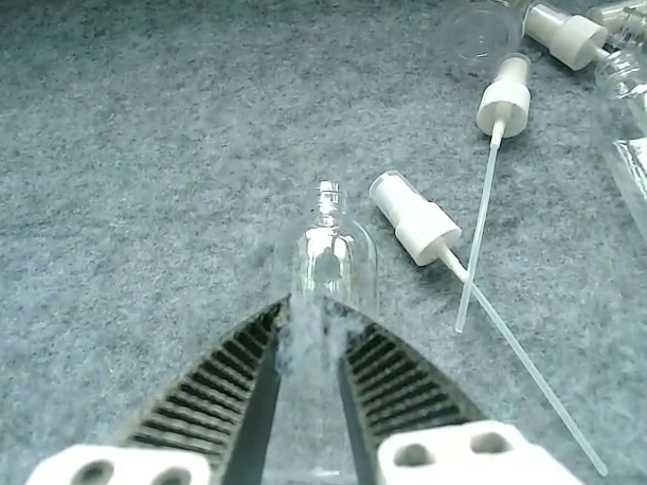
How much distance separates the camera from the spot at 143,375?
~19.2 cm
In this picture, how far from the camera is the spot at 444,66?
~25.9 cm
Quick one: depth of the spot at 257,118?
~25.2 cm
hey which is further back, the spot at 270,106 or the spot at 176,360
The spot at 270,106
